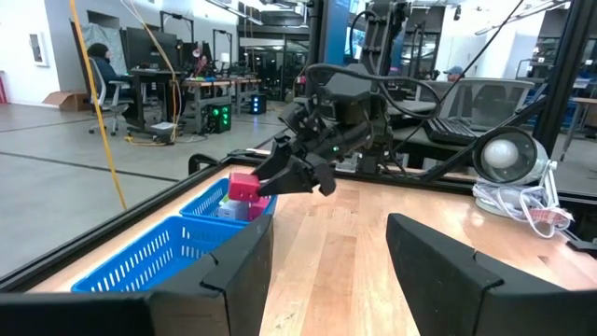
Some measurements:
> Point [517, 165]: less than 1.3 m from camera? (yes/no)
Yes
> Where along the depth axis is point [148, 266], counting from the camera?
Estimated at 0.4 m.
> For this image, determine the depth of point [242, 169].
Around 0.8 m.
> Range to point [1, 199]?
I'd say 2.3 m.
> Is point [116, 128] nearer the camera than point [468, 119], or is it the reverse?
Point [468, 119].
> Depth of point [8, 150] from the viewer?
Looks like 3.2 m.
